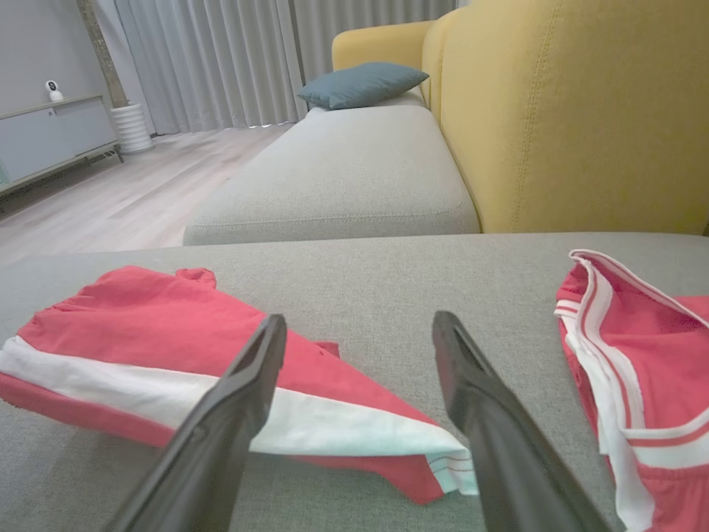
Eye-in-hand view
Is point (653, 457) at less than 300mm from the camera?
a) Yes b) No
a) Yes
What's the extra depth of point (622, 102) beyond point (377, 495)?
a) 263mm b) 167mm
a) 263mm
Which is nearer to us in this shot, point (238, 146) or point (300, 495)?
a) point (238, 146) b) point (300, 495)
b) point (300, 495)
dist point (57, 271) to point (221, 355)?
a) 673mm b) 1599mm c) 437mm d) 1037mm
c) 437mm
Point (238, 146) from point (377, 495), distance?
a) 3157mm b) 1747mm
a) 3157mm
